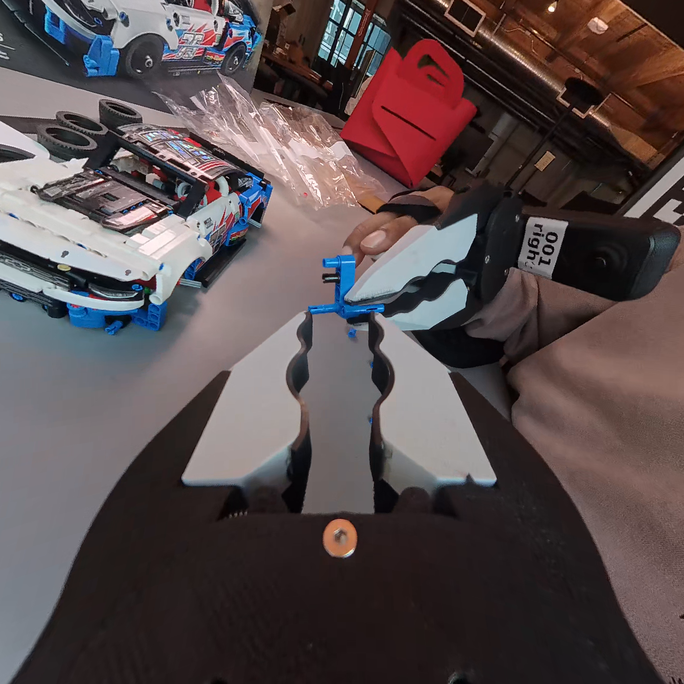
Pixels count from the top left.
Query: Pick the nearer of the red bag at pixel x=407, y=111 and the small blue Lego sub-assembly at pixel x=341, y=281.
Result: small blue Lego sub-assembly
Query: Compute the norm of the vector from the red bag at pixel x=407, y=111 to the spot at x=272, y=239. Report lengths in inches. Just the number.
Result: 30.1
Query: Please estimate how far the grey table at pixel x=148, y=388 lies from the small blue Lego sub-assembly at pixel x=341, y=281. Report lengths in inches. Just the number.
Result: 5.0
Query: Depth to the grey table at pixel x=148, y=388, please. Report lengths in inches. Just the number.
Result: 6.5
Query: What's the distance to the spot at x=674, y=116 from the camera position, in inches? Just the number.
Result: 167.1
